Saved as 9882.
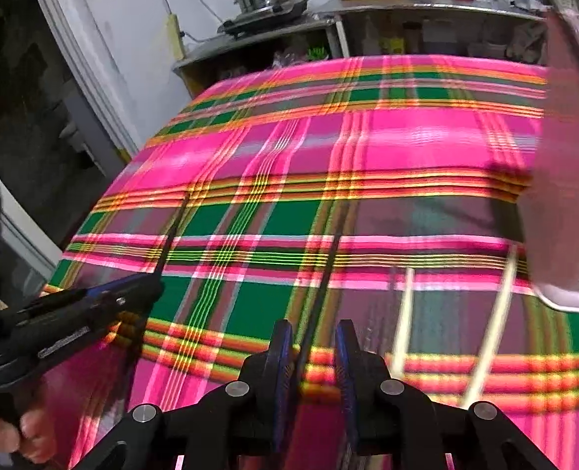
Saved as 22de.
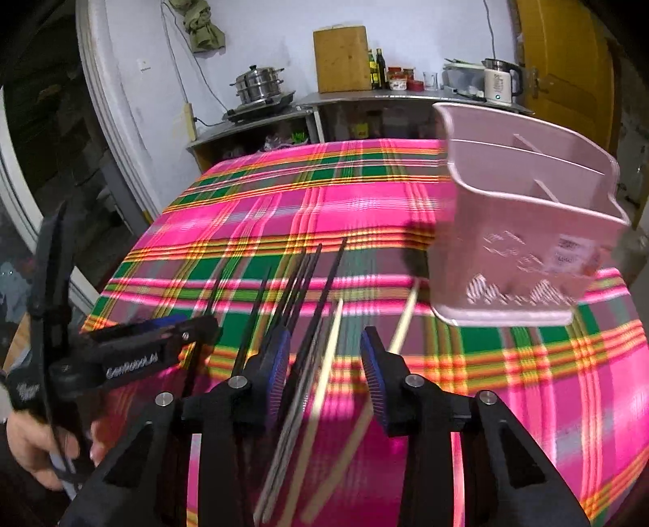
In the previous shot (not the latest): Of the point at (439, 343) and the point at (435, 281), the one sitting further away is the point at (435, 281).
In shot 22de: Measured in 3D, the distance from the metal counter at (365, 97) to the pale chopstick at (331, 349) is 1122 mm.
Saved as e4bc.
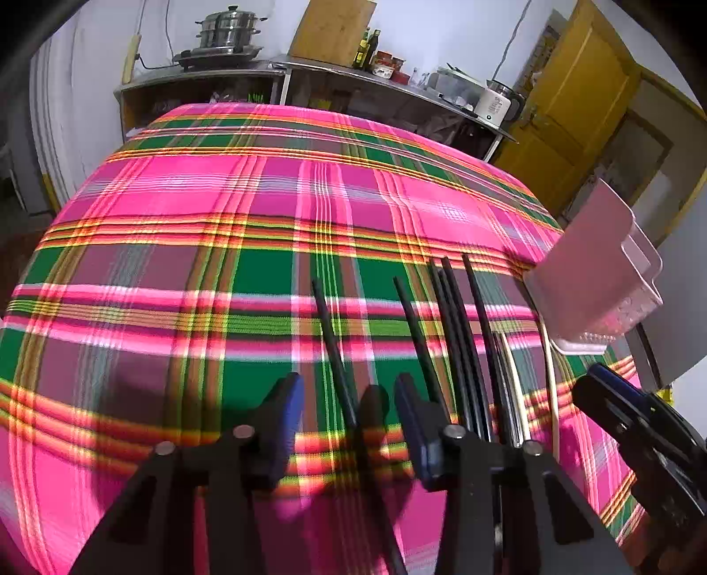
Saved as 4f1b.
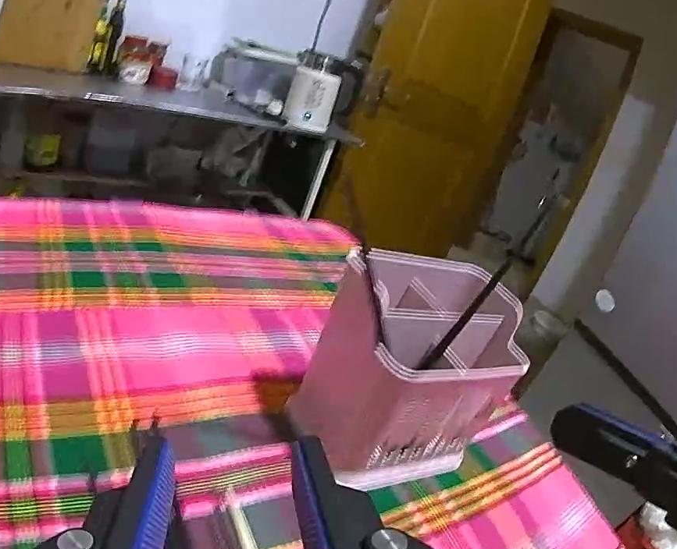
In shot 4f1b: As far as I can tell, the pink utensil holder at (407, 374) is 281 mm from the camera.
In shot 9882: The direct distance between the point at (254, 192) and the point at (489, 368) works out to 219 mm.
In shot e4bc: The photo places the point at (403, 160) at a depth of 311 mm.
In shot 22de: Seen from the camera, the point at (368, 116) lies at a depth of 1239 mm.
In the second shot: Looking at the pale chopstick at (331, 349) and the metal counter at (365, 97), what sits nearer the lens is the pale chopstick.
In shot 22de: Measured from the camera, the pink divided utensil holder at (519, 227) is 104 mm away.
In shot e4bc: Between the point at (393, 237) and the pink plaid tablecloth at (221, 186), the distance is 150 mm.
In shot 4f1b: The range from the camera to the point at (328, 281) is 604 mm.
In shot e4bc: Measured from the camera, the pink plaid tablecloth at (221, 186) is 192 mm away.
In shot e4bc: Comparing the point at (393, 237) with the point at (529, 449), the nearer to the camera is the point at (529, 449).
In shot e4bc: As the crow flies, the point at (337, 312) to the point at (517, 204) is 411 mm.
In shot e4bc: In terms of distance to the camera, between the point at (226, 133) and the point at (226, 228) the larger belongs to the point at (226, 133).
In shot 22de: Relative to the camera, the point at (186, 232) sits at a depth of 344 mm.
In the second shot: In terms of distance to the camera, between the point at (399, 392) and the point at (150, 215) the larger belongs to the point at (150, 215).
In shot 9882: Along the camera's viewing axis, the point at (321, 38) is 1010 mm out.
